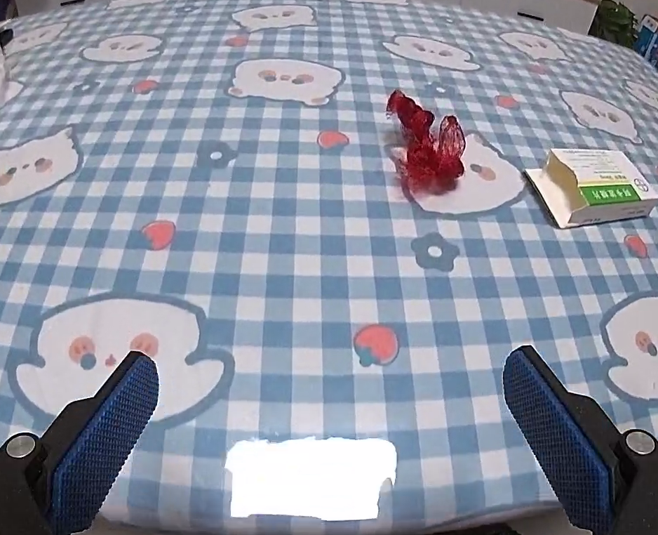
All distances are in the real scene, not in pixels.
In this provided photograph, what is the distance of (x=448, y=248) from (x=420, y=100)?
16.6cm

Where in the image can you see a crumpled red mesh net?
(427,149)

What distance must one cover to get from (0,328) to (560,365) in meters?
0.33

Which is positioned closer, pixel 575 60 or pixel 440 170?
pixel 440 170

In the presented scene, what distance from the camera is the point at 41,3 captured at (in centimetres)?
114.0

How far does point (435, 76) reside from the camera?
384 millimetres

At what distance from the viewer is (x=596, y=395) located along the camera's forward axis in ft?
0.67

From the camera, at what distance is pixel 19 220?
247 millimetres

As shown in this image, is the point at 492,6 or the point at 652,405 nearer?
the point at 652,405

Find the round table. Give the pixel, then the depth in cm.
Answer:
[262,227], 25.9 cm

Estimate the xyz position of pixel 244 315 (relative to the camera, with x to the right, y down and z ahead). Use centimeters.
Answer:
(-4.4, 2.5, 22.4)

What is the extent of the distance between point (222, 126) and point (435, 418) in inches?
10.08

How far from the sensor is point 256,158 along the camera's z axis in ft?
0.97

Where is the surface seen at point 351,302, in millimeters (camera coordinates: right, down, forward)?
(12, 19, 233)

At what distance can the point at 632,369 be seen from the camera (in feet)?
0.70

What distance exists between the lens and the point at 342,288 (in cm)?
23.7

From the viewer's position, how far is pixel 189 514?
0.16m

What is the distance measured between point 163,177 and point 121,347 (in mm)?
127

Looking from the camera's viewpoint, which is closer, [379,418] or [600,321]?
[379,418]
